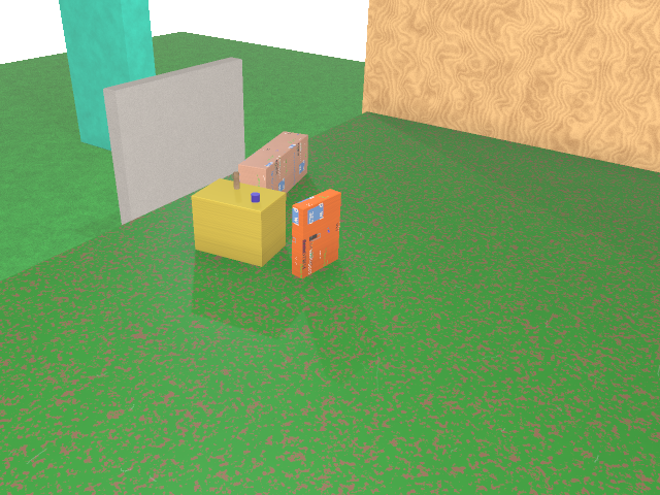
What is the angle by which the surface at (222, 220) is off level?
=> 90°.
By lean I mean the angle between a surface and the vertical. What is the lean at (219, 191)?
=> 90°.
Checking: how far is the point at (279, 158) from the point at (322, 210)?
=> 202mm.
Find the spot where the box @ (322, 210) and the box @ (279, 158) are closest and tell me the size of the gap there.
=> 141mm.
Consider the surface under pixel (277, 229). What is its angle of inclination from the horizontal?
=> 90°.
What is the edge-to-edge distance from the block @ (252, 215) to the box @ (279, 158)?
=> 69mm.
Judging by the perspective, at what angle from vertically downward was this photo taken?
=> 61°.
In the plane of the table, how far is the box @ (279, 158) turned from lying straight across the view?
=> 71°.
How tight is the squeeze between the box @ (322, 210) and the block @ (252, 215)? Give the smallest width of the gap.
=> 38mm.
